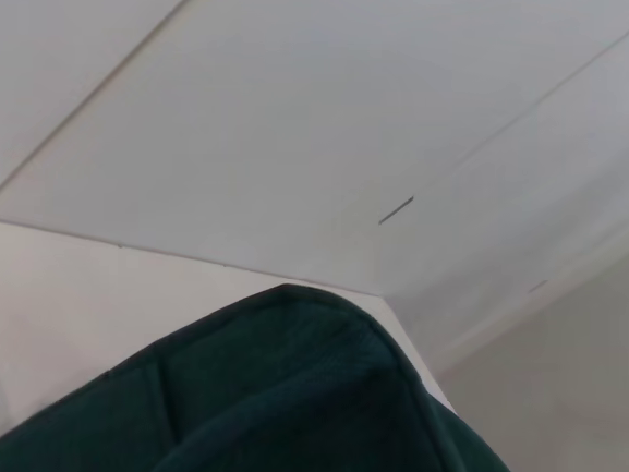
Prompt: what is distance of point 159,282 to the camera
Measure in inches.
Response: 19.1 in from the camera.

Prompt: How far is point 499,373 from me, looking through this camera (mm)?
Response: I'd say 1667 mm.

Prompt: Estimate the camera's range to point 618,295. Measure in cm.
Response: 158.0 cm, roughly.

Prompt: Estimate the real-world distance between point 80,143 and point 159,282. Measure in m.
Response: It's about 0.147 m.

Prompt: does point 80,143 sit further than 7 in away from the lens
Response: yes

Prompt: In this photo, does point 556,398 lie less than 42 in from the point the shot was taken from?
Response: no

